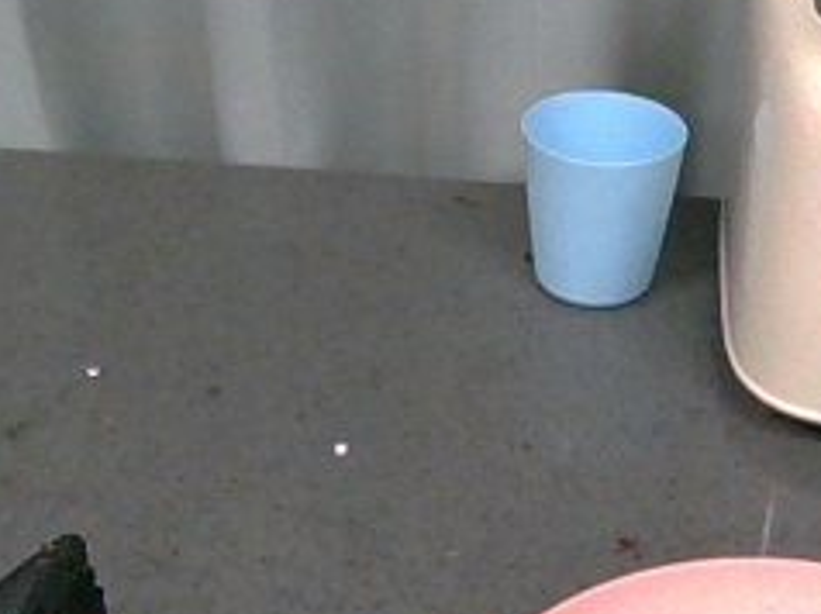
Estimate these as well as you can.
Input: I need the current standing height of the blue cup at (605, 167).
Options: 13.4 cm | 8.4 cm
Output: 8.4 cm
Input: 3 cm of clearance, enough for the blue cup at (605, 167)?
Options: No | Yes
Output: No
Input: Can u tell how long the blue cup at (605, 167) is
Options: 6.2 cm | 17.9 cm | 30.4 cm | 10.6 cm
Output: 10.6 cm
